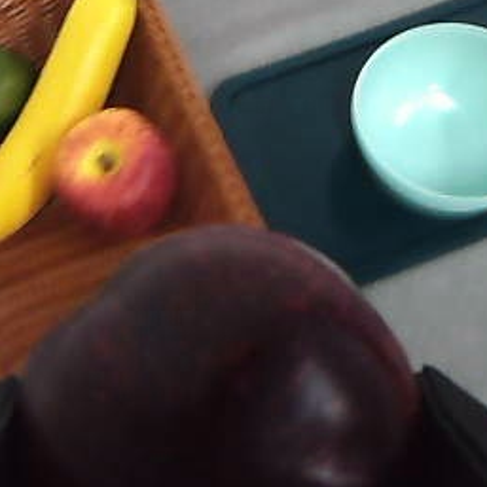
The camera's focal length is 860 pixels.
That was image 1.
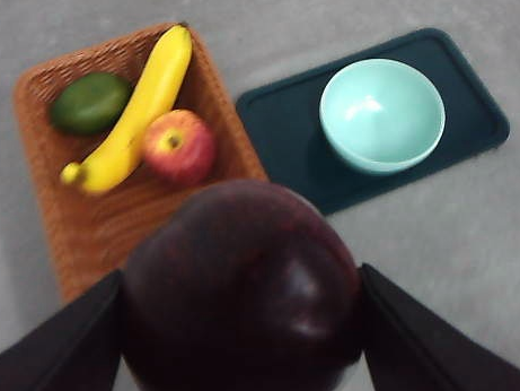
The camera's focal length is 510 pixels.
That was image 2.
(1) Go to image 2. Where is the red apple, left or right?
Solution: Left
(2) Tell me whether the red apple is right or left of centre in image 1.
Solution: Left
